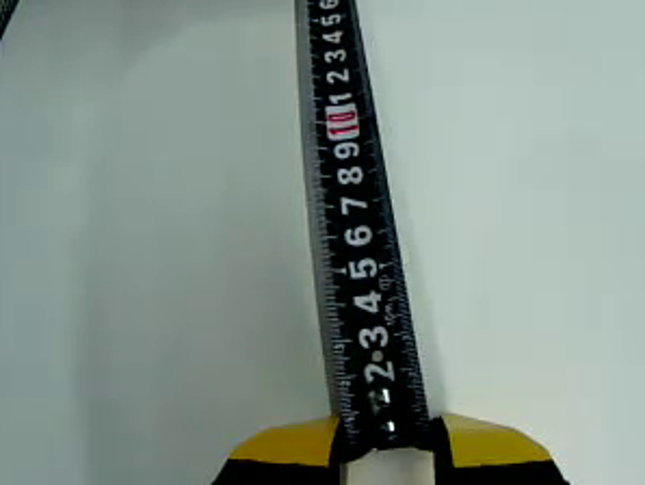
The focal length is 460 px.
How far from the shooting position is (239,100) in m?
0.173

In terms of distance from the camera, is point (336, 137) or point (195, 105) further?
point (195, 105)

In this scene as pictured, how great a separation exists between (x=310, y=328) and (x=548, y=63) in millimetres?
137

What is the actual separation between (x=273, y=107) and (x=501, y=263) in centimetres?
10.0

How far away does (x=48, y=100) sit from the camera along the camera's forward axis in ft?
0.634

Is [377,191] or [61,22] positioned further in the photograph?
[61,22]

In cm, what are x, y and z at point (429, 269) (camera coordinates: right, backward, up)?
(3.4, -14.3, -0.9)

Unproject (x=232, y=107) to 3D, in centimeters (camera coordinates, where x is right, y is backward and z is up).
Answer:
(-3.6, -17.2, 5.2)

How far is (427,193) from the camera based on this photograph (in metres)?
0.150

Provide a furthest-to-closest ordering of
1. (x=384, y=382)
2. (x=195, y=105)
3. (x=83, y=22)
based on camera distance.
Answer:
(x=83, y=22) → (x=195, y=105) → (x=384, y=382)

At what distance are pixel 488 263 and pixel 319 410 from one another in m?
0.071

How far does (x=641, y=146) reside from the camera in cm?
14.3

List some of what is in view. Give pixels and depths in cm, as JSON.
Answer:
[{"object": "blade", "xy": [360, 213], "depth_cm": 13.7}]

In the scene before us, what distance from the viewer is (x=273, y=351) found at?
0.469ft

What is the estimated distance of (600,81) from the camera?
0.153m

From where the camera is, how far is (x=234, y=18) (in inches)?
7.39

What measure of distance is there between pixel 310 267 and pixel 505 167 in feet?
0.246

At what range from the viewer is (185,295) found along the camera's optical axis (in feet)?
0.502
